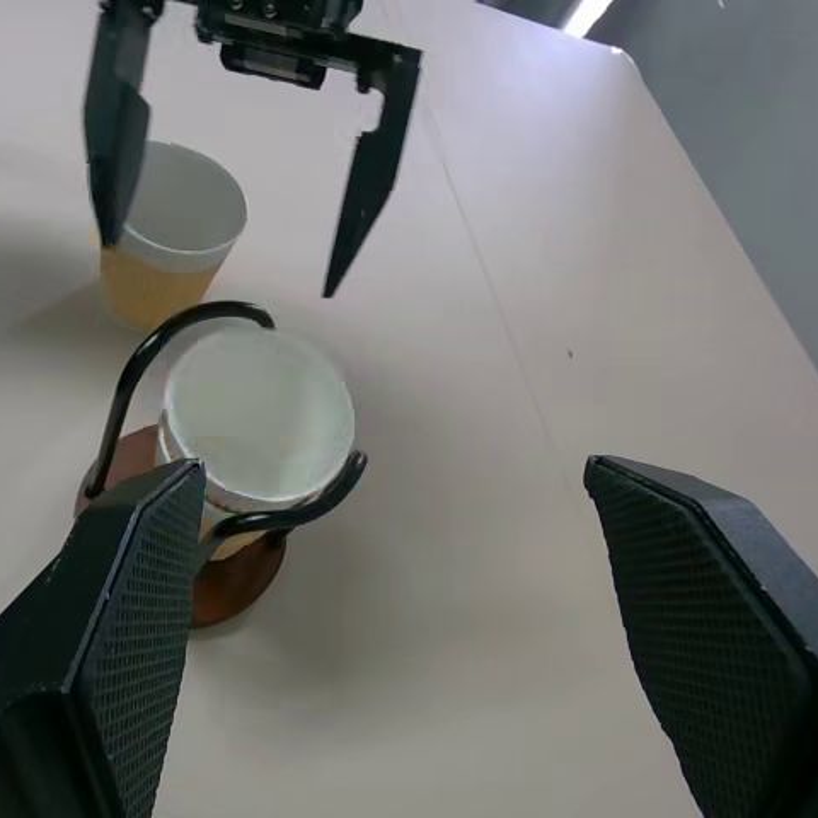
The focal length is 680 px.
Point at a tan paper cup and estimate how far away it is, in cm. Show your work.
Location: (188, 212)
Opposite edges: (137, 326), (206, 157)
Size in the image = √((206 - 137)² + (326 - 157)²) = 183 px
Physical size ≈ 9.8 cm
Depth = focal length · physical size / size in the image = 680 · 9.8 / 183 = 36.4 cm
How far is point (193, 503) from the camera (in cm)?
9.9
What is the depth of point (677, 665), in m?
0.079
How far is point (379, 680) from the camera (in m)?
0.334
